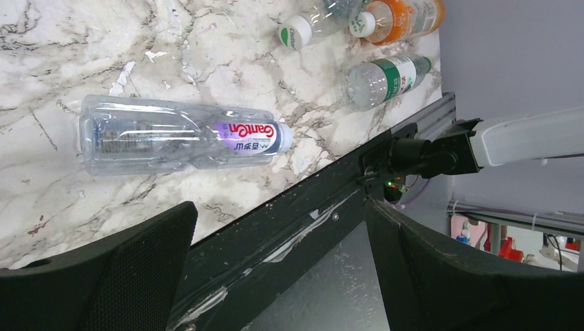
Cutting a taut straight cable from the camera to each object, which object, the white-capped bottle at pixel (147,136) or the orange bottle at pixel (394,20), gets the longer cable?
the orange bottle
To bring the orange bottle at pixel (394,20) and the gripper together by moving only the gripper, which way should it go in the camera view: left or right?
right
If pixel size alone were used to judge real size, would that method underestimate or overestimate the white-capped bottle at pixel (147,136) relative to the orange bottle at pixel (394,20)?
overestimate
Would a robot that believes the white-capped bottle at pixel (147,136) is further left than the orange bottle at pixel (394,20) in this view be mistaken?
no
